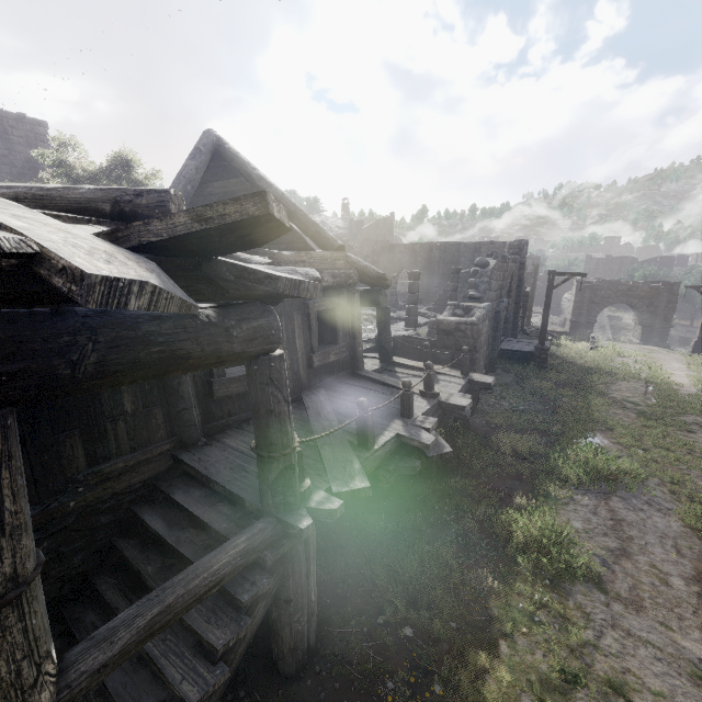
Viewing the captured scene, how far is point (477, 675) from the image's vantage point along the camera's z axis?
425 centimetres

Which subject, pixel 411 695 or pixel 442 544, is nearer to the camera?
pixel 411 695

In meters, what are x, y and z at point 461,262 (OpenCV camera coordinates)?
(12.28, -9.83, 39.09)

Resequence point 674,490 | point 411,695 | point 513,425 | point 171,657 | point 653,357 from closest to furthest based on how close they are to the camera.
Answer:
point 171,657
point 411,695
point 674,490
point 513,425
point 653,357

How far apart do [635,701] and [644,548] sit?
285cm

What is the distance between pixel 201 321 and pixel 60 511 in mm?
3131

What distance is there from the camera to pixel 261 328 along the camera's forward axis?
3.38 metres

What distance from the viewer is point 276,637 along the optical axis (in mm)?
4117

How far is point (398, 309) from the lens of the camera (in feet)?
110

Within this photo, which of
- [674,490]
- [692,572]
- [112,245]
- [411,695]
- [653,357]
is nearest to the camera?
[112,245]

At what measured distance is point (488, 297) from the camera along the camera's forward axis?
13648mm

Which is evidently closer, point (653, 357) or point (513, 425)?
point (513, 425)

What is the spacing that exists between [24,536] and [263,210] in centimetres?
231

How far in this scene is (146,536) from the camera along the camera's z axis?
4504mm

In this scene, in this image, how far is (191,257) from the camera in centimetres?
252

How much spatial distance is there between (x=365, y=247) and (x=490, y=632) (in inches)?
2747

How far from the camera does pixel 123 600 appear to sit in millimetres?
3896

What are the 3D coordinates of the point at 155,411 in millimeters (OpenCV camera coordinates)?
(-2693, 837, 4828)

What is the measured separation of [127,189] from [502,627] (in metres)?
7.28

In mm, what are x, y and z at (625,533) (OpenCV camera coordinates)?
(4951, 3291, 6324)

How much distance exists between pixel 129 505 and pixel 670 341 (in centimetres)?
6209

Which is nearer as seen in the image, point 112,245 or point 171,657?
point 112,245

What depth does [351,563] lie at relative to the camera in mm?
5848
